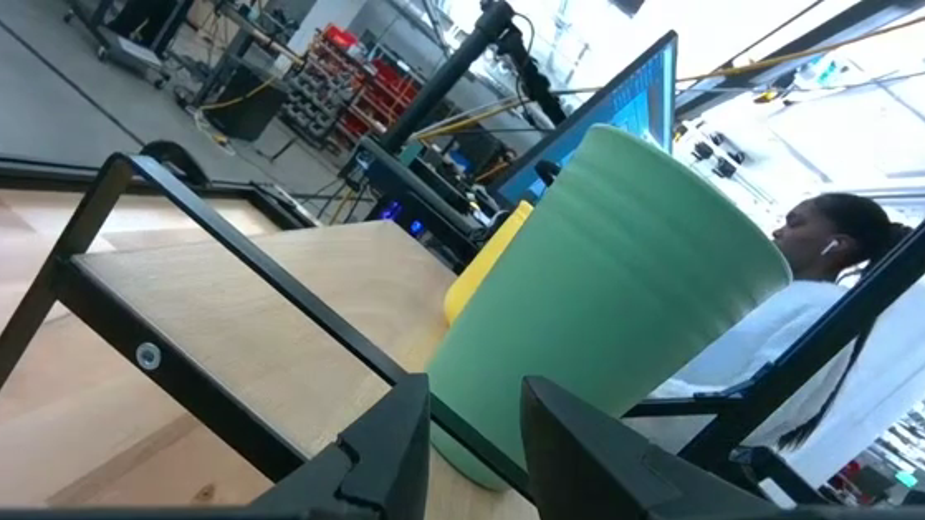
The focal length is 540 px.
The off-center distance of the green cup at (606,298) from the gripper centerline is 0.046 m to the right.
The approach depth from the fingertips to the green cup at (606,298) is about 0.065 m.
